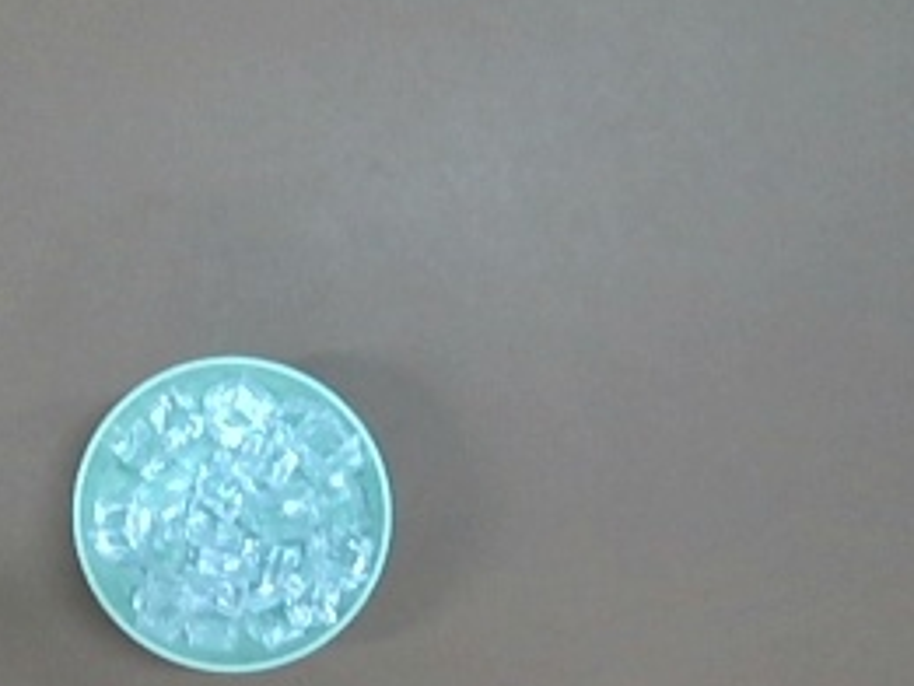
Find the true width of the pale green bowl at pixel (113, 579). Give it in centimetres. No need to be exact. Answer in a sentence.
To fit around the pale green bowl at pixel (113, 579), the fingers should spread 13 cm.
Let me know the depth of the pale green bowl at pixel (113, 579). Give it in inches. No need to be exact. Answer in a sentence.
The estimated depth of the pale green bowl at pixel (113, 579) from the camera is 23 in.
